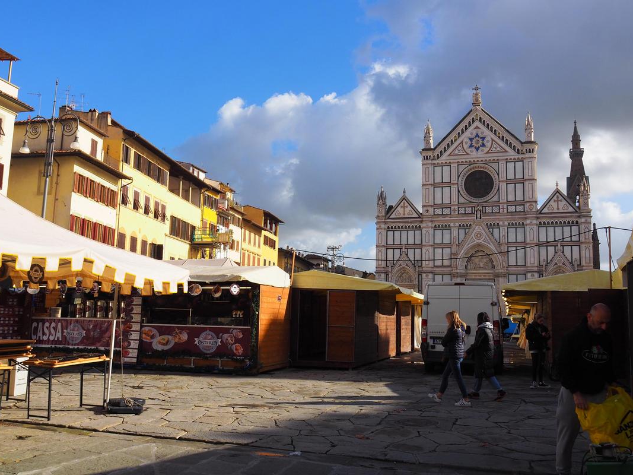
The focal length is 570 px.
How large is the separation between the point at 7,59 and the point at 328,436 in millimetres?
27721

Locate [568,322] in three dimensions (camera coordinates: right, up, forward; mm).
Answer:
(6557, -2214, 14825)

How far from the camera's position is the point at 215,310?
49.4ft

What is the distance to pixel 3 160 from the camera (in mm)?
26709

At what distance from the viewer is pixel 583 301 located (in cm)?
1484

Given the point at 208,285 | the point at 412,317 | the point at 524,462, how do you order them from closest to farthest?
the point at 524,462
the point at 208,285
the point at 412,317

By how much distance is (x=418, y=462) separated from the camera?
5987mm

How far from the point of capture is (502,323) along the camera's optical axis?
681 inches

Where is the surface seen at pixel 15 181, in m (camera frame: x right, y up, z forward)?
(-15.88, 2.93, 30.36)

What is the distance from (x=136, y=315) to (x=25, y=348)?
7.16 meters

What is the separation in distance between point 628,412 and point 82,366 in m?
7.14

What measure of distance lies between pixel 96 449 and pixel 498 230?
6141cm

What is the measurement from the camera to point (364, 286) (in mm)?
16270

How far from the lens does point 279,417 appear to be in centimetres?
829

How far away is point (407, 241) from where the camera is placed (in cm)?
6635

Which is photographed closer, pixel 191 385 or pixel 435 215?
pixel 191 385

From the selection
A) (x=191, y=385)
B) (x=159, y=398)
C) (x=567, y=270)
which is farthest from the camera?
(x=567, y=270)

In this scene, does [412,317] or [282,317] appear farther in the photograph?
[412,317]

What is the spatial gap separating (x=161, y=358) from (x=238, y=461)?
9.33 metres

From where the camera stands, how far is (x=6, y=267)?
9028mm

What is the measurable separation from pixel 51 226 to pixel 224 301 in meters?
7.49

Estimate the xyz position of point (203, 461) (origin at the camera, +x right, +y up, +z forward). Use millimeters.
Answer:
(-1135, -2238, 5745)
